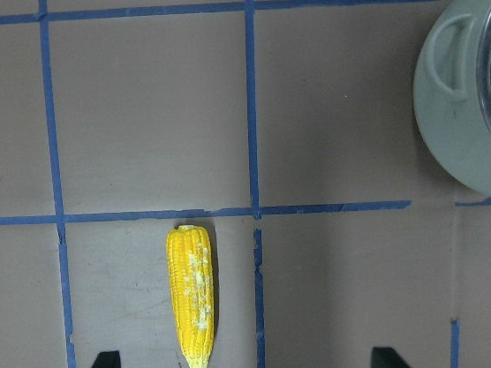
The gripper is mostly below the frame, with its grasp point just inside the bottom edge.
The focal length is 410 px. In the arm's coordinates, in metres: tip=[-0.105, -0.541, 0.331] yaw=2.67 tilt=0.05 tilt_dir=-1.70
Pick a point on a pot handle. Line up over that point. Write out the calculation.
Pot handle: at (464, 20)
Going straight down, the gripper lands at: (228, 240)
Gap right in the picture ≈ 0.209 m
Gap up in the picture ≈ 0.207 m
Picture right, in the arm's axes = (cos(yaw), sin(yaw)) = (cos(2.67), sin(2.67)) = (-0.891, 0.454)
Picture up, in the arm's axes = (-sin(yaw), cos(yaw)) = (-0.454, -0.891)
Move = gap right × picture right + gap up × picture up = 0.209 × (-0.891, 0.454) + 0.207 × (-0.454, -0.891) = (-0.280, -0.090) m
Target = tip + move = (-0.105, -0.541) + (-0.280, -0.090) = (-0.385, -0.631) m
Distance to move = √((-0.280)² + (-0.090)²) = 0.294 m
Lined up before moving (within 0.02 m)? 0.294 ≥ 0.02, so no
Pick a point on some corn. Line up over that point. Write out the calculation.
Corn: at (189, 266)
Going straight down, the gripper lands at: (228, 240)
Gap right in the picture ≈ -0.044 m
Gap up in the picture ≈ -0.021 m
Picture right, in the arm's axes = (cos(yaw), sin(yaw)) = (cos(2.67), sin(2.67)) = (-0.891, 0.454)
Picture up, in the arm's axes = (-sin(yaw), cos(yaw)) = (-0.454, -0.891)
Move = gap right × picture right + gap up × picture up = -0.044 × (-0.891, 0.454) + (-0.021) × (-0.454, -0.891) = (0.049, -0.001) m
Target = tip + move = (-0.105, -0.541) + (0.049, -0.001) = (-0.056, -0.542) m
Distance to move = √(0.049² + (-0.001)²) = 0.049 m
Lined up before moving (within 0.02 m)? 0.049 ≥ 0.02, so no
